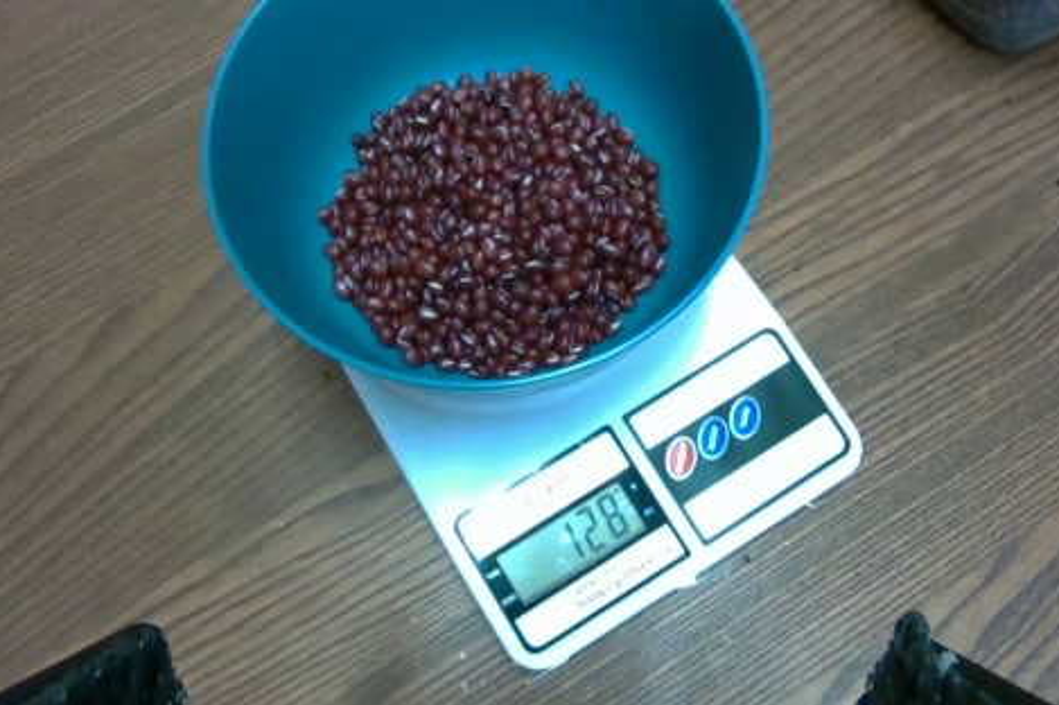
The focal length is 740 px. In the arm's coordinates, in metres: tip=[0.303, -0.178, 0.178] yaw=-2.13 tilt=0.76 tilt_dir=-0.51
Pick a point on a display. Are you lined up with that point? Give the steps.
Display: at (590, 532)
Going straight down, the gripper lands at: (552, 647)
Error right in the image ≈ 0.014 m
Error up in the image ≈ 0.040 m
Image right, in the arm's axes = (cos(yaw), sin(yaw)) = (cos(-2.13), sin(-2.13)) = (-0.531, -0.848)
Image up, in the arm's axes = (-sin(yaw), cos(yaw)) = (0.848, -0.531)
Move = error right × image right + error up × image up = 0.014 × (-0.531, -0.848) + 0.040 × (0.848, -0.531) = (0.026, -0.033) m
Target = tip + move = (0.303, -0.178) + (0.026, -0.033) = (0.329, -0.211) m
Length of the move = √(0.026² + (-0.033)²) = 0.042 m
Lined up (within 0.02 m)? 0.042 ≥ 0.02, so no
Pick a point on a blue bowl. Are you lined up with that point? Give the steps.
Blue bowl: at (330, 57)
Going straight down, the gripper lands at: (552, 647)
Error right in the image ≈ -0.077 m
Error up in the image ≈ 0.197 m
Image right, in the arm's axes = (cos(yaw), sin(yaw)) = (cos(-2.13), sin(-2.13)) = (-0.531, -0.848)
Image up, in the arm's axes = (-sin(yaw), cos(yaw)) = (0.848, -0.531)
Move = error right × image right + error up × image up = -0.077 × (-0.531, -0.848) + 0.197 × (0.848, -0.531) = (0.208, -0.039) m
Target = tip + move = (0.303, -0.178) + (0.208, -0.039) = (0.511, -0.217) m
Length of the move = √(0.208² + (-0.039)²) = 0.212 m
Lined up (within 0.02 m)? 0.212 ≥ 0.02, so no
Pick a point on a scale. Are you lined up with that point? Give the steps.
Scale: at (601, 477)
Going straight down, the gripper lands at: (552, 647)
Error right in the image ≈ 0.018 m
Error up in the image ≈ 0.060 m
Image right, in the arm's axes = (cos(yaw), sin(yaw)) = (cos(-2.13), sin(-2.13)) = (-0.531, -0.848)
Image up, in the arm's axes = (-sin(yaw), cos(yaw)) = (0.848, -0.531)
Move = error right × image right + error up × image up = 0.018 × (-0.531, -0.848) + 0.060 × (0.848, -0.531) = (0.041, -0.047) m
Target = tip + move = (0.303, -0.178) + (0.041, -0.047) = (0.344, -0.225) m
Length of the move = √(0.041² + (-0.047)²) = 0.062 m
Lined up (within 0.02 m)? 0.062 ≥ 0.02, so no
